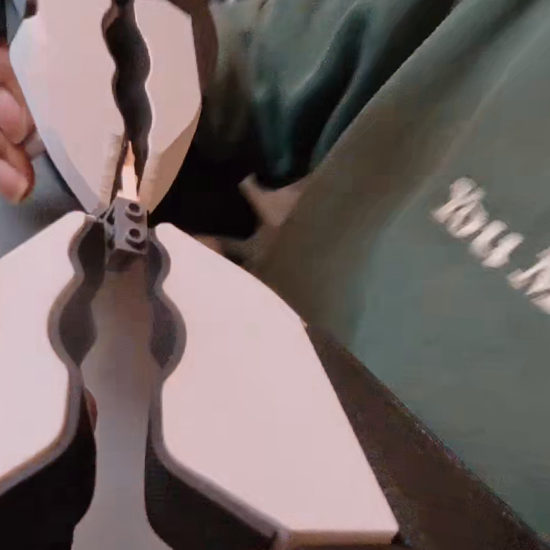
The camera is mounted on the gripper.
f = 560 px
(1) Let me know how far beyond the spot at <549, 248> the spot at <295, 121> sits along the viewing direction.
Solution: 16 centimetres.
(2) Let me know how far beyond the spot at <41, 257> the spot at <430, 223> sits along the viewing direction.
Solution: 16 centimetres.
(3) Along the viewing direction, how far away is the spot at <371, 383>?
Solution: 9 centimetres.
